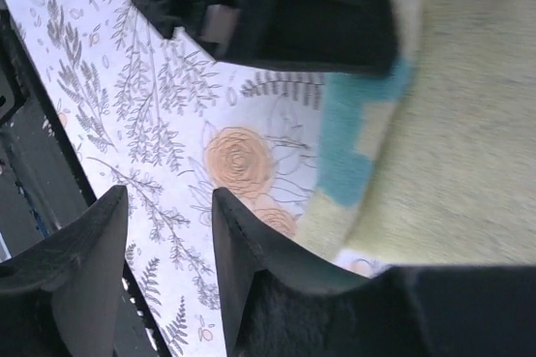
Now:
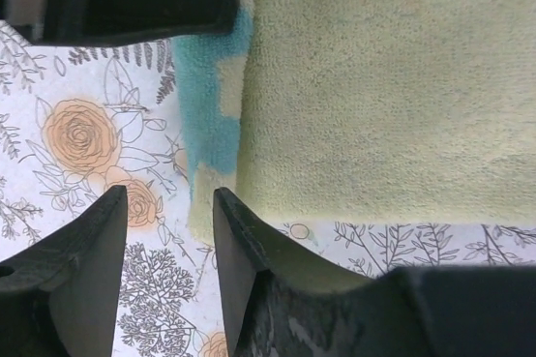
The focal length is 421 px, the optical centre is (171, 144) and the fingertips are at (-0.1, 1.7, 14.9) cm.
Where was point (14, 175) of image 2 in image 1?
[172, 186]
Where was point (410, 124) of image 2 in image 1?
out of view
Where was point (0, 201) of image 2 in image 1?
[154, 207]
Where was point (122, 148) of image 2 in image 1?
[275, 179]
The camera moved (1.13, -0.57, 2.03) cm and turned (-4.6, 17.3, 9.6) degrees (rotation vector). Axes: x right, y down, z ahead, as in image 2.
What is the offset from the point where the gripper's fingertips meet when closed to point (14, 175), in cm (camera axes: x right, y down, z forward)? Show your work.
Same point in image 1: (172, 186)
Lens distortion: small
Corrected for the turn = (172, 186) rotated by (4.6, -17.3, -9.6) degrees = (46, 163)
Parallax in x = 46 - 14 = 32 px
Pixels from centre = 46 - 171 = -125 px
Depth = (focal length * move right - pixels from centre * move ahead) / parallax = (421 * 1.13 - (-125) * 2.03) / 32 = (475.73 - (-253.75)) / 32 = 729.48 / 32 = 22.8 cm
Right of the camera = (x - centre x) * depth / focal length = (14 - 171) * 22.8 / 421 = -8.5 cm
Down from the camera = (y - centre y) * depth / focal length = (175 - 144) * 22.8 / 421 = 1.7 cm
From the fingertips = (right, down, depth) - fingertips = (-8.5, 1.7, 22.8) - (-0.1, 1.7, 14.9) = (-8.4, 0.0, 7.9) cm
Between the fingers? no
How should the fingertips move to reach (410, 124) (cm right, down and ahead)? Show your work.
Same point in image 1: out of view, so can't triangulate
Depth: about 15.1 cm
Right of the camera = (x - centre x) * depth / focal length = (410 - 171) * 15.1 / 421 = 8.6 cm
Down from the camera = (y - centre y) * depth / focal length = (124 - 144) * 15.1 / 421 = -0.7 cm
From the fingertips = (right, down, depth) - fingertips = (8.6, -0.7, 15.1) - (-0.1, 1.7, 14.9) = (8.7, -2.4, 0.2) cm
Between the fingers? no
